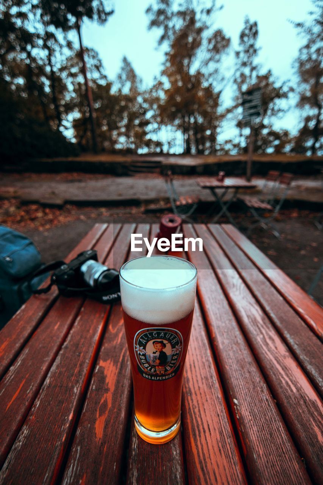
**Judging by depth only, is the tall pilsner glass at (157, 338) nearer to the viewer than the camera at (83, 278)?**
Yes

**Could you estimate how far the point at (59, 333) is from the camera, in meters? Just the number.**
0.428

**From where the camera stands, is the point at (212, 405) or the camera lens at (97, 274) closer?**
point at (212, 405)

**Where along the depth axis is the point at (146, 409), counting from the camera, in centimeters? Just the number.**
30.2

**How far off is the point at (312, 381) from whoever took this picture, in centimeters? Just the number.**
36.5

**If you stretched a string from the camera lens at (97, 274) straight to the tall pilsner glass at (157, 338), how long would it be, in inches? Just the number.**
9.4

